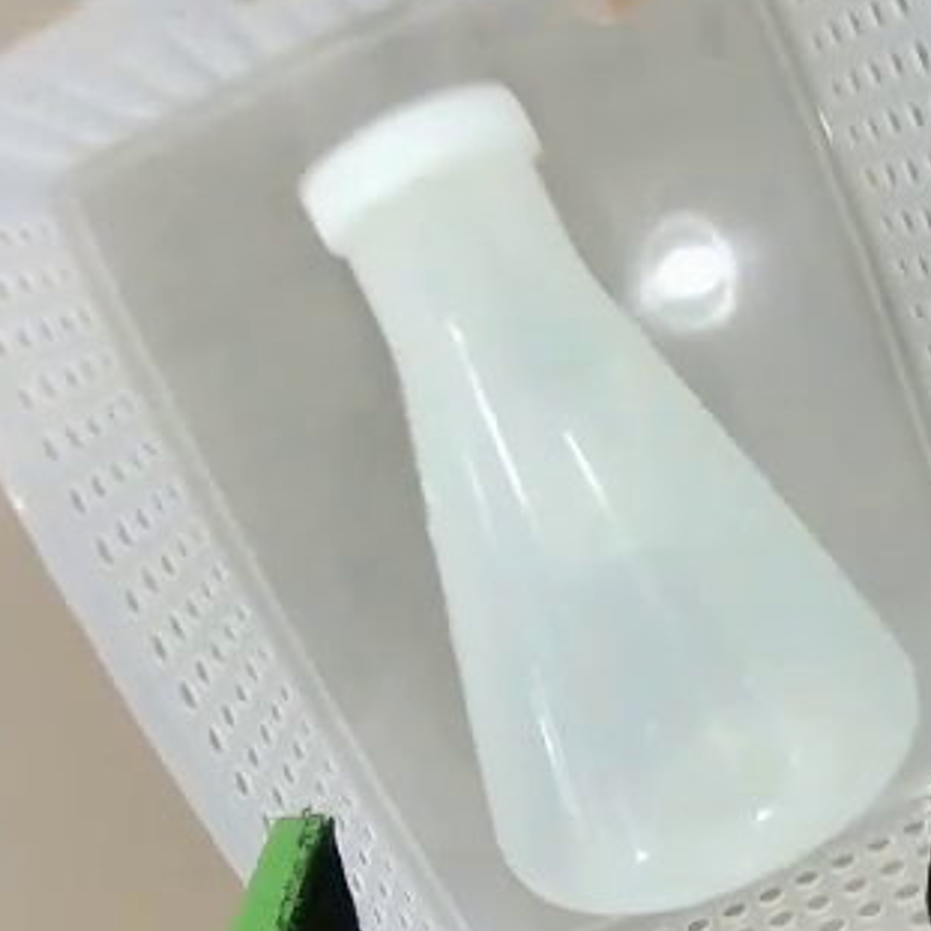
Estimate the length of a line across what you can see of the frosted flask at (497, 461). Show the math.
True size ≈ 17.1 cm
Opposite edges: (303, 184), (780, 863)
Size in the image = √((780 - 303)² + (863 - 184)²) = 830 px
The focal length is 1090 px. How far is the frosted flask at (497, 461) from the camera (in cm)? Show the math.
Depth = focal length × true size / size in the image = 1090 × 17.1 / 830 = 22.5 cm
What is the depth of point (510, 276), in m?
0.212
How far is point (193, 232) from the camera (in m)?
0.250
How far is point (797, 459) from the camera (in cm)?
28.5
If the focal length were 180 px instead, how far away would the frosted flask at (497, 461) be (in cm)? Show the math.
Depth = focal length × true size / size in the image = 180 × 17.1 / 830 = 3.7 cm
